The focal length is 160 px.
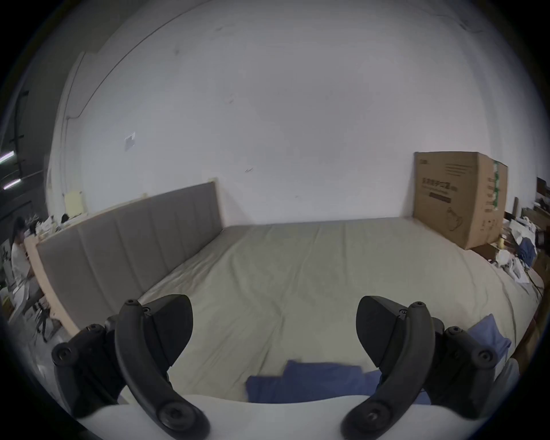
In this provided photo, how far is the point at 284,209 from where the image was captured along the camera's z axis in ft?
3.80

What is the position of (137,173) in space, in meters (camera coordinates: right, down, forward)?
(-1.465, -0.505, 1.270)

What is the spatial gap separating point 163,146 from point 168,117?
27.8cm

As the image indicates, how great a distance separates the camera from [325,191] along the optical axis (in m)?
1.07

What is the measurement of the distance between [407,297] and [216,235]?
1.10 m

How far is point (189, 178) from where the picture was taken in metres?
1.20

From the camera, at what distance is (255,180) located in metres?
1.13

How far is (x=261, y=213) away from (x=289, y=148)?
0.50m

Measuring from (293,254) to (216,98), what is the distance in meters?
1.24

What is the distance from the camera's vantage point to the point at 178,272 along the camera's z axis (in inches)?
25.80

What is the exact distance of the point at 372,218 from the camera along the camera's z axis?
1054mm

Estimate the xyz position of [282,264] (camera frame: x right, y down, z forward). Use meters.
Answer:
(0.028, 0.183, 0.660)

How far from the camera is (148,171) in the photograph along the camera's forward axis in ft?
4.07

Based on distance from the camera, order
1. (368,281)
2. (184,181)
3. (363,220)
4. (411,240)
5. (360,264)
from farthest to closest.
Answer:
1. (184,181)
2. (363,220)
3. (411,240)
4. (360,264)
5. (368,281)

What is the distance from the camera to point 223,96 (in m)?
0.95

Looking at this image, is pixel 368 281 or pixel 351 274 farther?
pixel 351 274

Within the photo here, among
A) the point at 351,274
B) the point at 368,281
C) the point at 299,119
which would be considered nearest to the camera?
the point at 368,281

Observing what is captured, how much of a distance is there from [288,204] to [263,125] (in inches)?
23.09

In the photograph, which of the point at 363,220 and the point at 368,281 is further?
the point at 363,220

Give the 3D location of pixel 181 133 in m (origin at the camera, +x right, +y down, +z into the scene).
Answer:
(-0.786, -0.729, 1.088)

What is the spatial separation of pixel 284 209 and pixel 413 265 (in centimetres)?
87.0

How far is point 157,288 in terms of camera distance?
53.1 cm

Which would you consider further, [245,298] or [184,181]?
[184,181]
